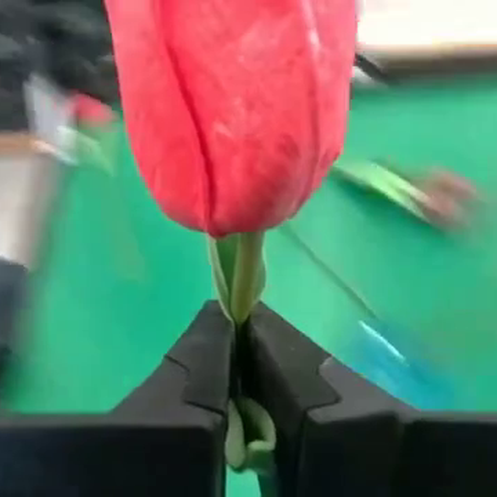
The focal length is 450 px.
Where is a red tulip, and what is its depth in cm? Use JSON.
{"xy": [234, 66], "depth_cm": 7.6}
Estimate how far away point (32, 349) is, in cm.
45.7
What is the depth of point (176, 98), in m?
0.08
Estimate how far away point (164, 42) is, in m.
0.08
